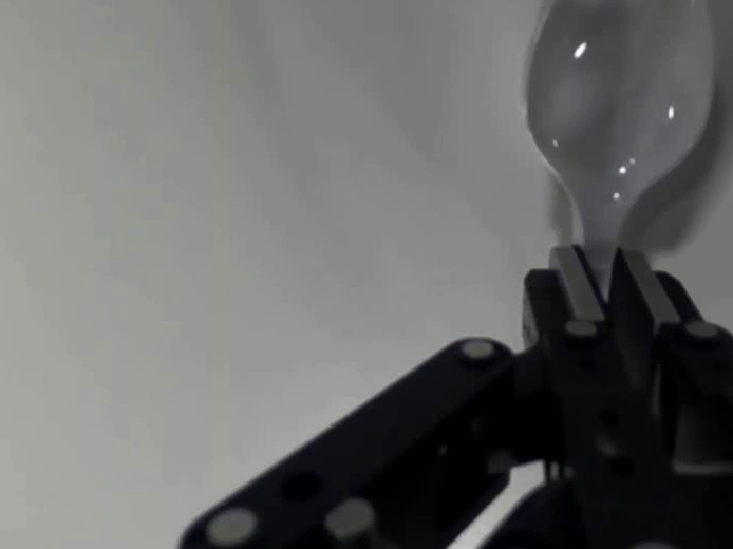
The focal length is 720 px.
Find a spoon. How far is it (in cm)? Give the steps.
Pixel: (621, 68)
Opposite edges: (526, 101), (714, 97)
Apparent span = √((714 - 526)² + (101 - 97)²) = 188 px
Physical span ≈ 4.0 cm
Distance = focal length × physical span / apparent span = 720 × 4.0 / 188 = 15.3 cm
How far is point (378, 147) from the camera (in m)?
0.171
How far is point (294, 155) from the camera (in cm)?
17.5
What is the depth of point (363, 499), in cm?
8.9
